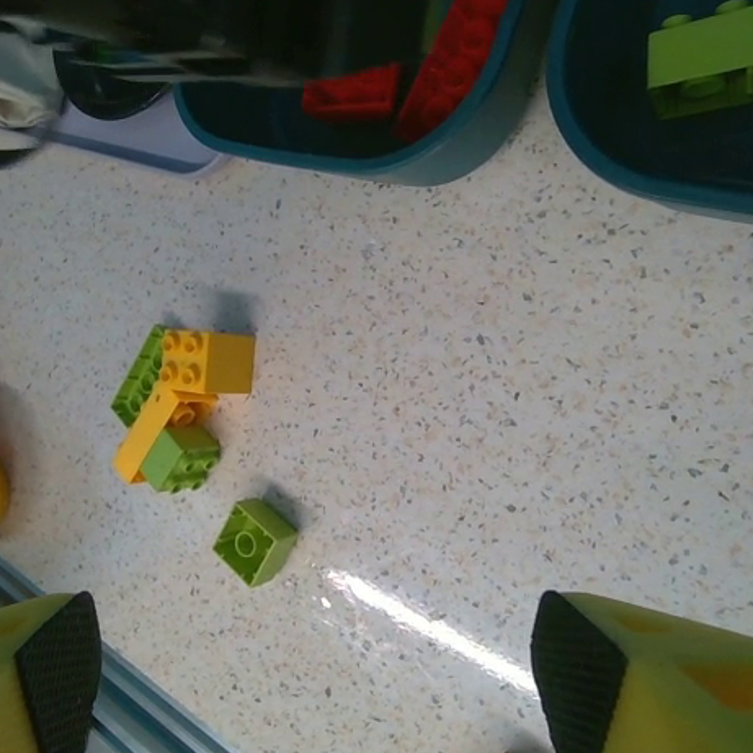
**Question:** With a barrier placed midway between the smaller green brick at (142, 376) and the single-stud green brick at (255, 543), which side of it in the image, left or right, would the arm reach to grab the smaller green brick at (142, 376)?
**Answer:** left

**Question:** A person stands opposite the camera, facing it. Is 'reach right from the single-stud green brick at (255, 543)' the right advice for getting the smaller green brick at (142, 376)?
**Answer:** yes

